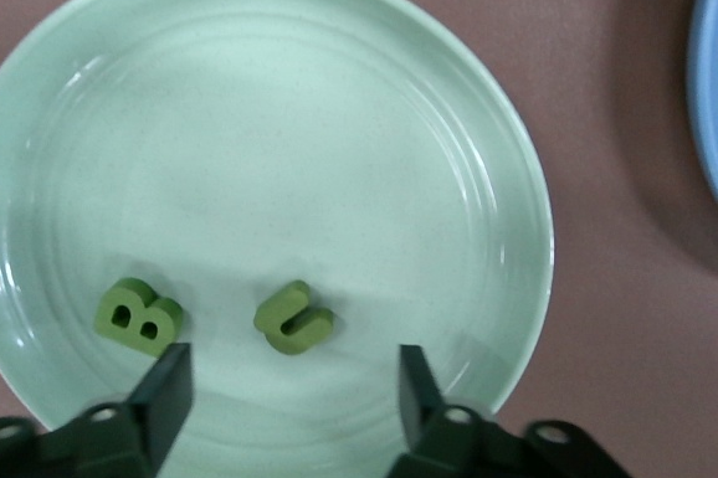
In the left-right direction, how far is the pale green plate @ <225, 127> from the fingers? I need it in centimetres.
2.4 cm left.
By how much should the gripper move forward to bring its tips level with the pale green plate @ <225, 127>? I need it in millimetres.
About 11 mm.
